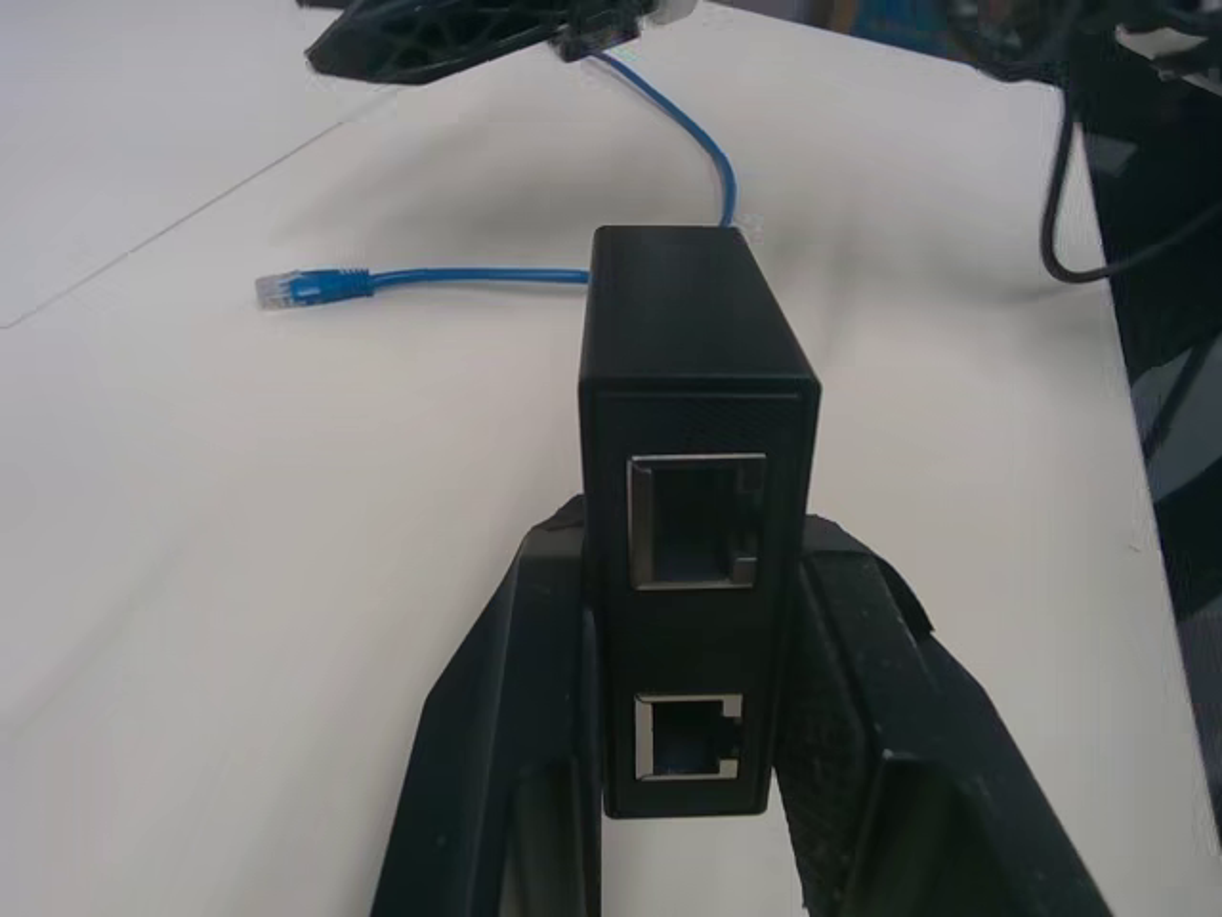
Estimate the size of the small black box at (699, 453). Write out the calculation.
True size ≈ 7.2 cm
Edge pixels: (699, 228), (699, 814)
Size in pixels = 814 − 228 = 586 px
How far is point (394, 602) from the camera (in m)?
0.182
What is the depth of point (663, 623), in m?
0.072
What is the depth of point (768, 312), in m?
0.078
